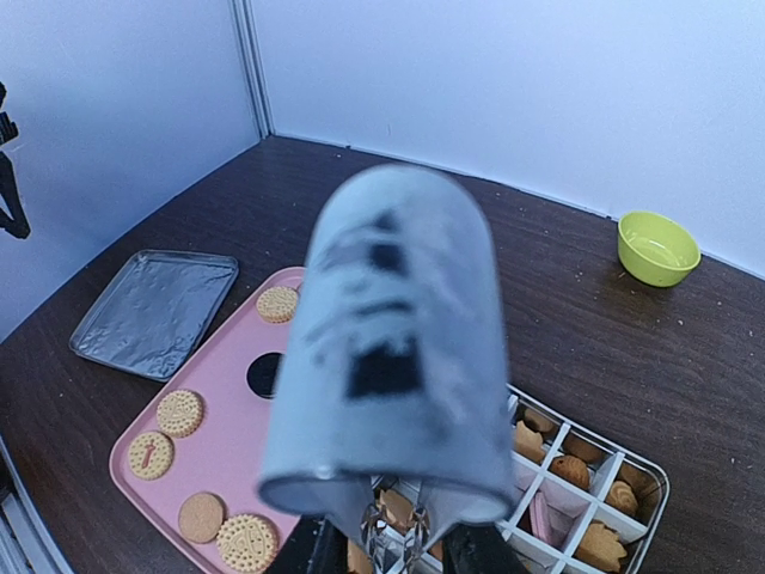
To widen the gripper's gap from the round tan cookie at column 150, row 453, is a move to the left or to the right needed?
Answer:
right
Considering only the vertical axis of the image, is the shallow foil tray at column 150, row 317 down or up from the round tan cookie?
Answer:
up
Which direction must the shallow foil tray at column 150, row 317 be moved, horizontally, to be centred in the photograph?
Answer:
right
